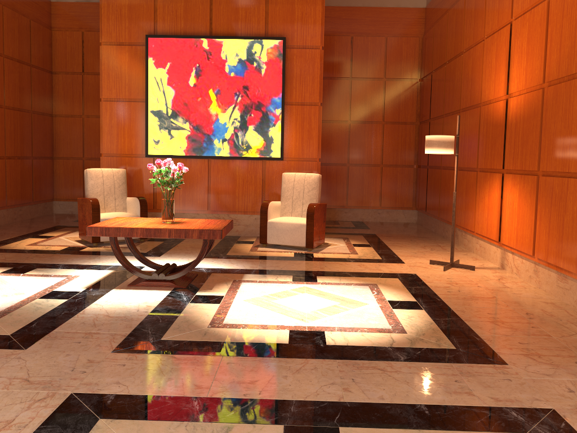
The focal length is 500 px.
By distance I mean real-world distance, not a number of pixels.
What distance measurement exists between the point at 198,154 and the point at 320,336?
450 centimetres

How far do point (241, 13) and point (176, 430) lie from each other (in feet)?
20.2

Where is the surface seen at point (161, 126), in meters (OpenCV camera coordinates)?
(-1.82, -1.01, 7.19)

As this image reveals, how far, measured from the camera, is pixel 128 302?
391 cm

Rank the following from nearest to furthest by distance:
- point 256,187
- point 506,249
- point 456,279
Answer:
point 456,279
point 506,249
point 256,187

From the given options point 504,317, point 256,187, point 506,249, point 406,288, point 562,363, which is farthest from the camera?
point 256,187

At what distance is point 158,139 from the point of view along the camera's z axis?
7207mm

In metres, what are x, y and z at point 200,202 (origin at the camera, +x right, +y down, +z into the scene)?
(-1.29, 0.08, 7.33)

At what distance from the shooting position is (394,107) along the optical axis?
9314mm

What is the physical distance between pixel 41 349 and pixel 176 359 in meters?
0.82

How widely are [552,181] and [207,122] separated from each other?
457cm

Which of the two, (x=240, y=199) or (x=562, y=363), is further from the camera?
(x=240, y=199)

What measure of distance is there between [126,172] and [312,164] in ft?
8.94

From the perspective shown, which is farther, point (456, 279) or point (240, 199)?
point (240, 199)

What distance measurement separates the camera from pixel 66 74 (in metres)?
9.41

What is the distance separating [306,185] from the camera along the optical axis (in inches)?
263

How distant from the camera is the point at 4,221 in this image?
805 cm

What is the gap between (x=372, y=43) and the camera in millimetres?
9240

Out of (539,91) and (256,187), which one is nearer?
(539,91)

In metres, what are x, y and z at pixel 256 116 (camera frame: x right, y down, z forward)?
(-0.46, -1.15, 7.15)

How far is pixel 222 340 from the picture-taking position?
313cm

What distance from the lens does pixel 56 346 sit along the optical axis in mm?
2978

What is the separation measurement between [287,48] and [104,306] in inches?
185
